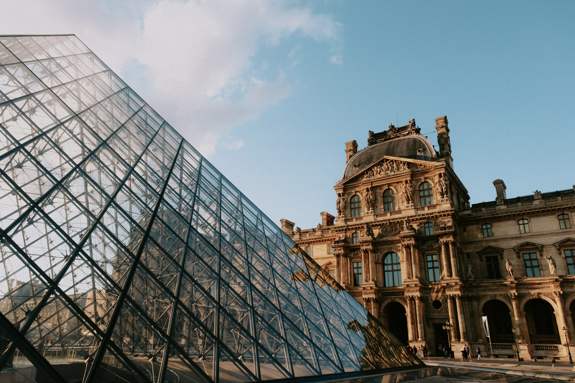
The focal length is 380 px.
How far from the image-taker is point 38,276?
19.5 feet

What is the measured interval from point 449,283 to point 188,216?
86.8ft

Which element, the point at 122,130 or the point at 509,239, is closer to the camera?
the point at 122,130

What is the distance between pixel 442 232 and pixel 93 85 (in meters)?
27.7

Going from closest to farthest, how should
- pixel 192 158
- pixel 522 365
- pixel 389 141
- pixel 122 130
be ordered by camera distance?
pixel 122 130
pixel 192 158
pixel 522 365
pixel 389 141

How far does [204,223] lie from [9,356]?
22.8 feet

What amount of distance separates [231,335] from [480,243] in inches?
1241

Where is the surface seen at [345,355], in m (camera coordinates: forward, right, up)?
(9.80, 1.51, -4.24)

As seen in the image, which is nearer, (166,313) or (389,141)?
(166,313)

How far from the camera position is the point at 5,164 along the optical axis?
7270 millimetres

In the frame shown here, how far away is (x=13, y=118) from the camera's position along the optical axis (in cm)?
888

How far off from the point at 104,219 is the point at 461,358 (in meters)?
28.6

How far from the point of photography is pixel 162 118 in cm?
1848

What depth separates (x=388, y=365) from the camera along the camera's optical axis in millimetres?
11383

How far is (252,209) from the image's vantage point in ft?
54.5

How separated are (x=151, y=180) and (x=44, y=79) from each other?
590 cm

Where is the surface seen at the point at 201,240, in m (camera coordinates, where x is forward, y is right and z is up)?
(10.12, -2.31, -1.32)

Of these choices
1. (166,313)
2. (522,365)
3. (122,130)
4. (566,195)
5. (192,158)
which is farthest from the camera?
(566,195)

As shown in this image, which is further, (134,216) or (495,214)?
(495,214)

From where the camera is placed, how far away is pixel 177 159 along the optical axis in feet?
48.2

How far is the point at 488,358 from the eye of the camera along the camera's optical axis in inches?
1089

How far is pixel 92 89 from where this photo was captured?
1521 cm

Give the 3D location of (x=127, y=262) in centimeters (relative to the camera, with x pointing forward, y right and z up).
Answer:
(717, -304, -134)
